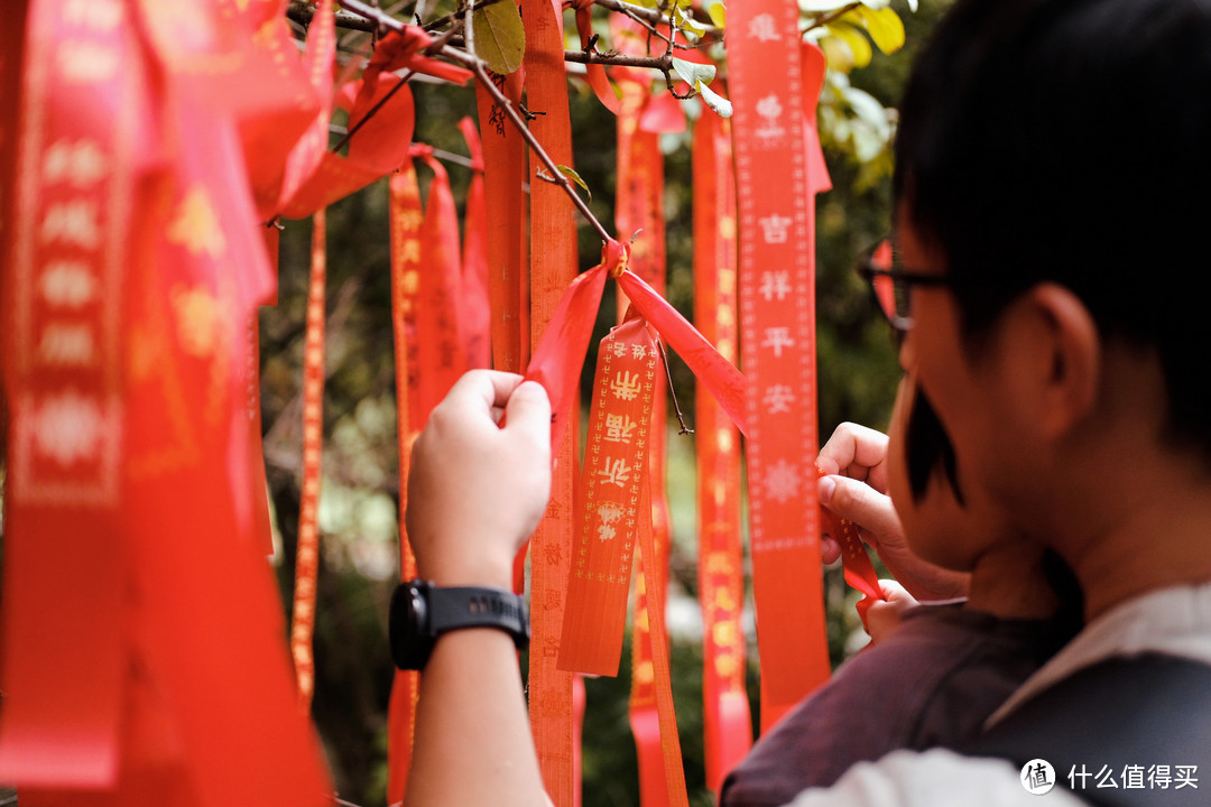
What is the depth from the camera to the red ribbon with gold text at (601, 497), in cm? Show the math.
Edges: (634, 315), (587, 674)
Real size parallel to the image plane ~ 28.3 cm
Size in pixels = sqrt((634 - 587)**2 + (674 - 315)**2) = 362 px
Focal length ~ 890 px
Distance from the camera = focal length * real size / size in pixels = 890 * 28.3 / 362 = 69.6 cm
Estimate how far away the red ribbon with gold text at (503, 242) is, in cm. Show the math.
Edges: (500, 77), (507, 371)
Real size parallel to the image plane ~ 25.6 cm
Size in pixels = sqrt((507 - 500)**2 + (371 - 77)**2) = 294 px
Distance from the camera = focal length * real size / size in pixels = 890 * 25.6 / 294 = 77.5 cm
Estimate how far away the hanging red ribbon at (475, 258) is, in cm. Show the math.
Edges: (468, 117), (478, 368)
Real size parallel to the image plane ~ 30.8 cm
Size in pixels = sqrt((478 - 468)**2 + (368 - 117)**2) = 251 px
Distance from the camera = focal length * real size / size in pixels = 890 * 30.8 / 251 = 109.2 cm
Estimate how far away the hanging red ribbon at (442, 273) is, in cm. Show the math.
Edges: (434, 157), (423, 425)
Real size parallel to the image plane ~ 31.3 cm
Size in pixels = sqrt((434 - 423)**2 + (425 - 157)**2) = 268 px
Distance from the camera = focal length * real size / size in pixels = 890 * 31.3 / 268 = 103.9 cm
